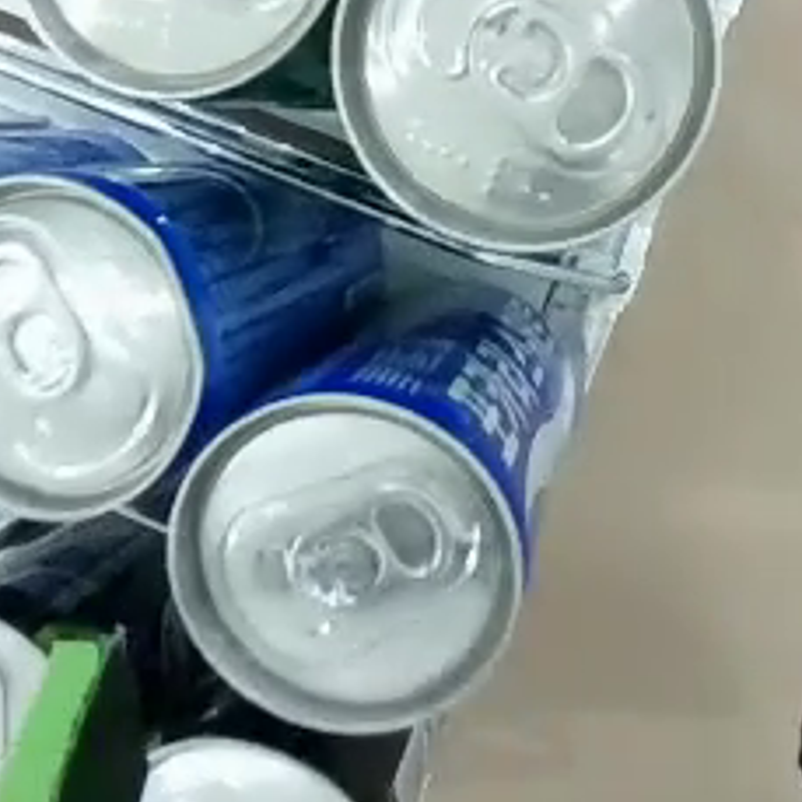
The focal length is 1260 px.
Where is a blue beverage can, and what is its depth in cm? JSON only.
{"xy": [348, 537], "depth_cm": 17.6}
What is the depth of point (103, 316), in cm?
17.8
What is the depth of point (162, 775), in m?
0.203
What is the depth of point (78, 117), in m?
0.319
